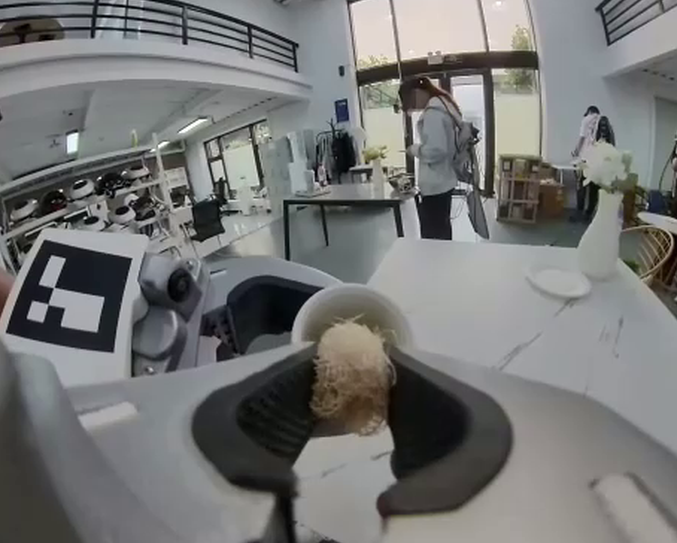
does pixel column 221, row 309 exceed 0.1 m in distance from the camera
Answer yes or no.

Yes

What's the camera's distance to pixel column 424, row 212?

1.49 m

Is pixel column 360, row 212 farther from the camera than pixel column 407, row 182? Answer yes or no.

Yes

So how far away from us is pixel column 230, row 60 in this picture?

2.26 m

Need the closer of pixel column 161, row 276 and pixel column 482, row 321 to the camera.

Pixel column 161, row 276

Between pixel column 221, row 309 and pixel column 407, row 182, how far is it?

1.48 m

